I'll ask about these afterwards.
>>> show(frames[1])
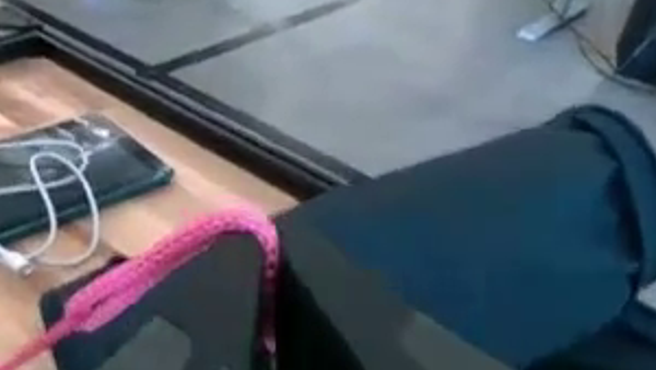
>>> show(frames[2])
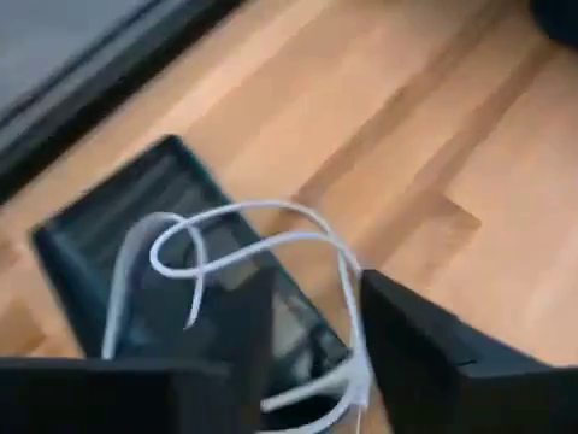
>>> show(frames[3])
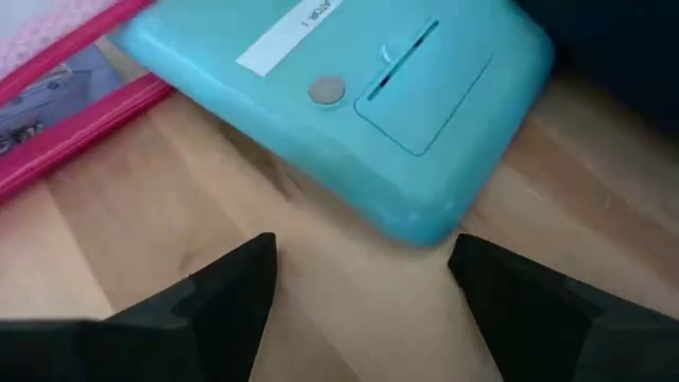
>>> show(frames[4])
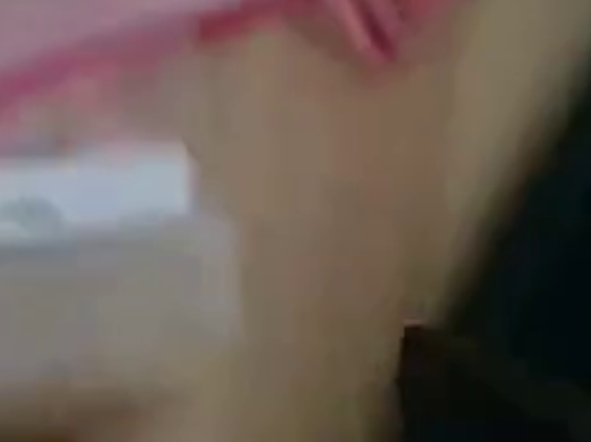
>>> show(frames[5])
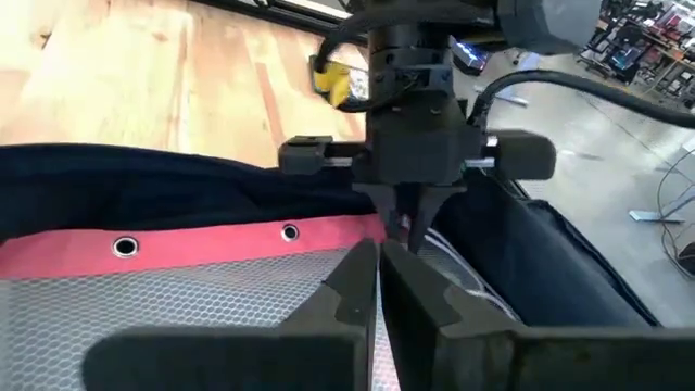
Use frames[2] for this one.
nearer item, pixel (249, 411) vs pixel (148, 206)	Pixel (249, 411)
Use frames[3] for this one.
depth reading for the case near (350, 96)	0.11 m
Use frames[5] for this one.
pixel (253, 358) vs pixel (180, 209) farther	Pixel (180, 209)
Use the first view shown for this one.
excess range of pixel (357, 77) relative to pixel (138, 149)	1.85 m
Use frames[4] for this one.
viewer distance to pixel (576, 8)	0.21 m
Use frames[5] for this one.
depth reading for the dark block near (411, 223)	0.27 m
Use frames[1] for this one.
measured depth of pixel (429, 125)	2.22 m
